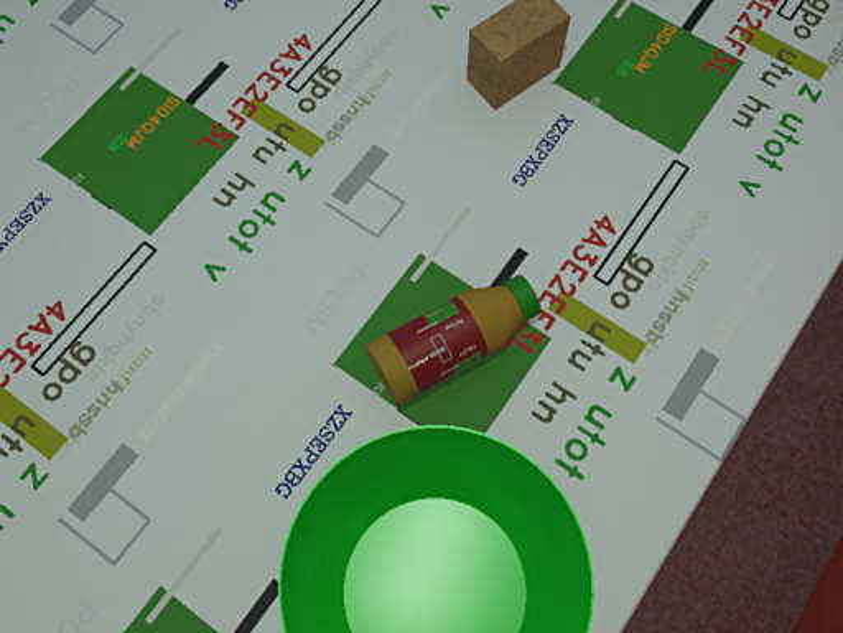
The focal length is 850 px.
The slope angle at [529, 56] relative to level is 90°.
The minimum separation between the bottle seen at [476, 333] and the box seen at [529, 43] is 15 centimeters.
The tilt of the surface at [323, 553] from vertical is 12°.
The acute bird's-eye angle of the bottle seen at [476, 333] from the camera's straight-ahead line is 62°.
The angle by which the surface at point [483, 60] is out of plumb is 0°.
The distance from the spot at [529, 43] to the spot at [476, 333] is 21 centimeters.
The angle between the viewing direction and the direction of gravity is 20°.
